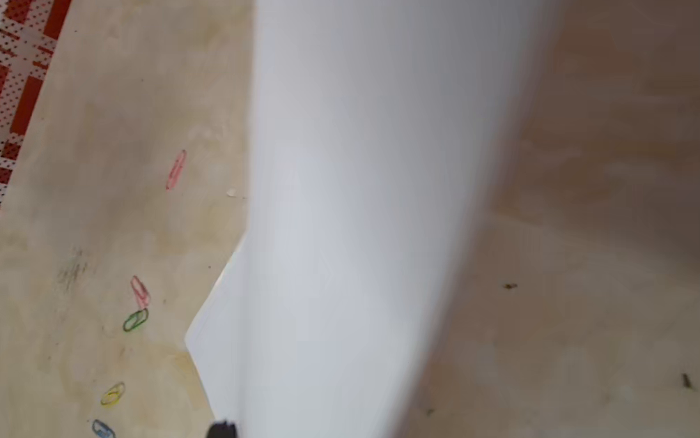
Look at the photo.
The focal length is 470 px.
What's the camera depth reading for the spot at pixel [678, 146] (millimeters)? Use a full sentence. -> The image puts the spot at pixel [678, 146] at a depth of 181 millimeters.
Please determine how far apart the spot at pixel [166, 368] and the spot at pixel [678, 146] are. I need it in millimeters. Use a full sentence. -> From the spot at pixel [166, 368] to the spot at pixel [678, 146] it is 265 millimeters.
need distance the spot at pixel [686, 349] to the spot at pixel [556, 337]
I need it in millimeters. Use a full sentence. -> The estimated distance from the spot at pixel [556, 337] to the spot at pixel [686, 349] is 33 millimeters.
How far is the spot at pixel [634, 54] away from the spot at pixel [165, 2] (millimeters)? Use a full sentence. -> The segment joining the spot at pixel [634, 54] and the spot at pixel [165, 2] has a length of 301 millimeters.
